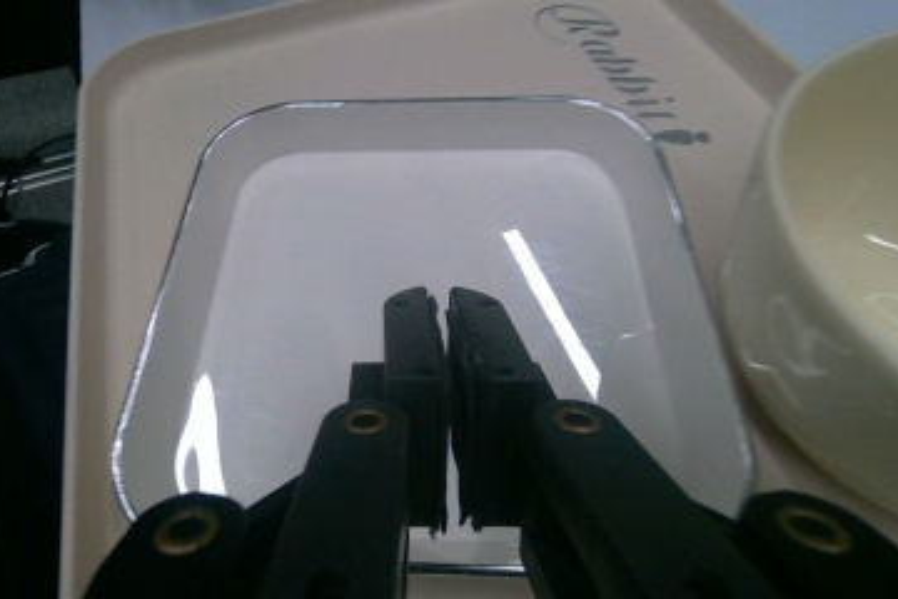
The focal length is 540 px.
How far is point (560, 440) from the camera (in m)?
0.066
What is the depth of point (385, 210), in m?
0.193
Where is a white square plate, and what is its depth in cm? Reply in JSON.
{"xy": [365, 213], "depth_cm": 19.3}
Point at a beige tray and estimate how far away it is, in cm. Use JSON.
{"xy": [153, 76], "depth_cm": 24.1}
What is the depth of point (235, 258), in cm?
18.6
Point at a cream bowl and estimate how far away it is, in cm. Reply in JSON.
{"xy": [851, 250], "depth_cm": 17.1}
